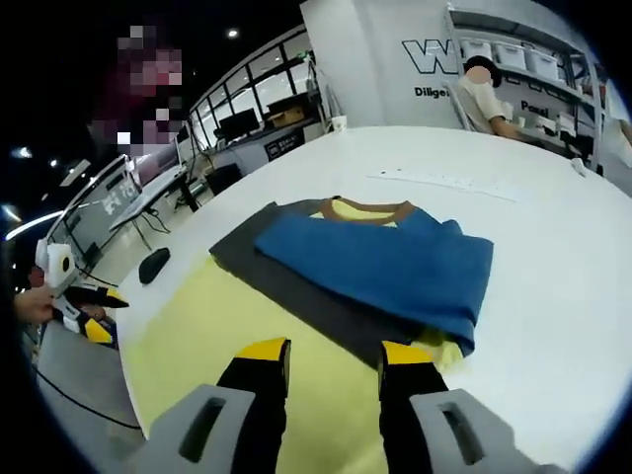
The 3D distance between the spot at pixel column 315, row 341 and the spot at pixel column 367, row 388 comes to 67 millimetres.
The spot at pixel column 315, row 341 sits 173 millimetres from the camera.
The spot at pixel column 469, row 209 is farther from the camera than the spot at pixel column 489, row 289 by 82 millimetres.
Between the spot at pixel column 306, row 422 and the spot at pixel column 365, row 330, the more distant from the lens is the spot at pixel column 365, row 330.
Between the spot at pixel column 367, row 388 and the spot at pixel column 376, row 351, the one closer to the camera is the spot at pixel column 367, row 388.
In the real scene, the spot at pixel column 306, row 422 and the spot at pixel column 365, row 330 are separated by 91 millimetres, point to point.
